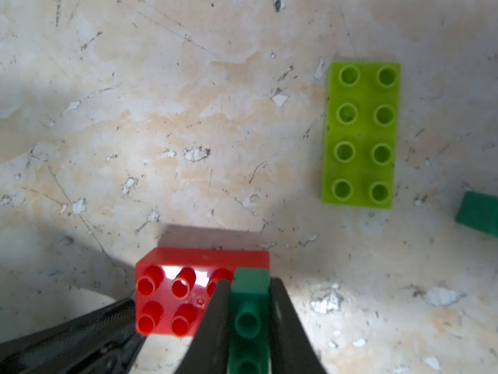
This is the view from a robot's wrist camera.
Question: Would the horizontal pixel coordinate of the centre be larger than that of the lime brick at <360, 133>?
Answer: no

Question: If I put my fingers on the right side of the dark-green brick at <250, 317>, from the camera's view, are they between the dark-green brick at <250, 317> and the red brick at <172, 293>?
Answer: no

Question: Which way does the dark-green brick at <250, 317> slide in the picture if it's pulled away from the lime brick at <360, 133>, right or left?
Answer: left

